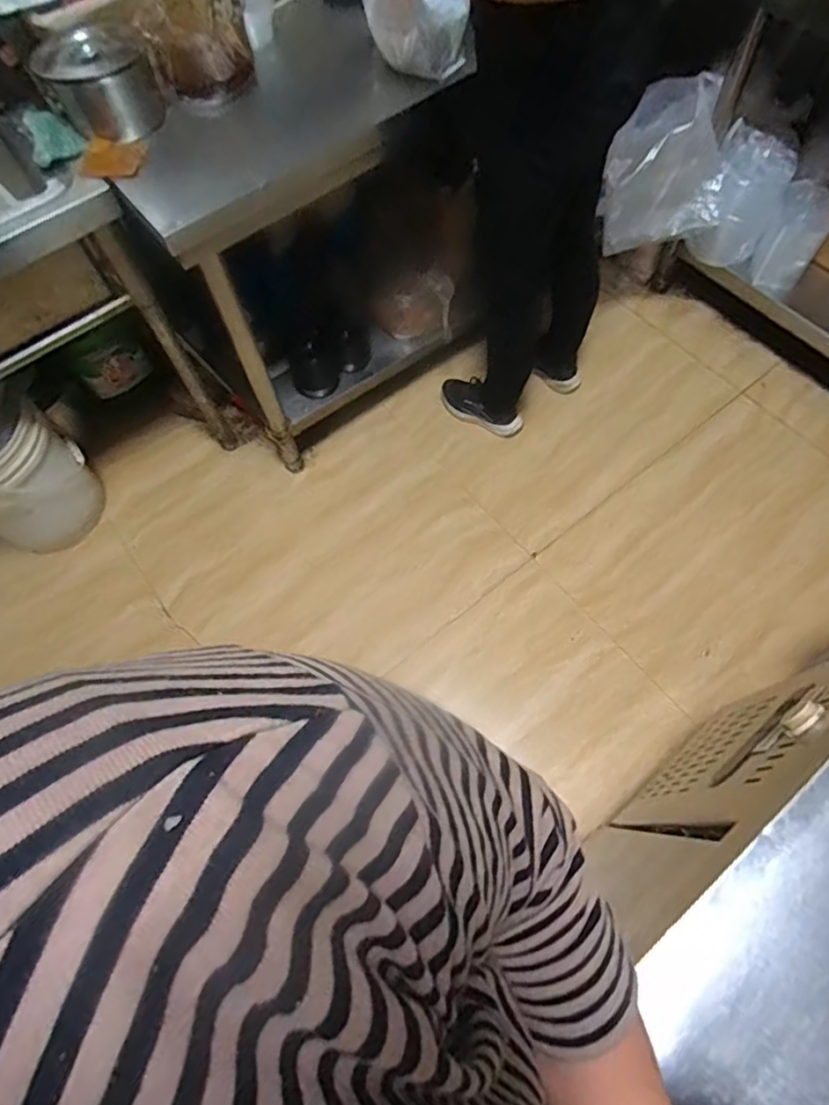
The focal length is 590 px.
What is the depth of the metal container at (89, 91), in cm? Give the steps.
Opposite edges: (61, 32), (146, 139)
Real size ≈ 22.9 cm
Apparent size = sqrt((146 - 61)^2 + (139 - 32)^2) = 137 px
Depth = focal length * real size / apparent size = 590 * 22.9 / 137 = 98.6 cm
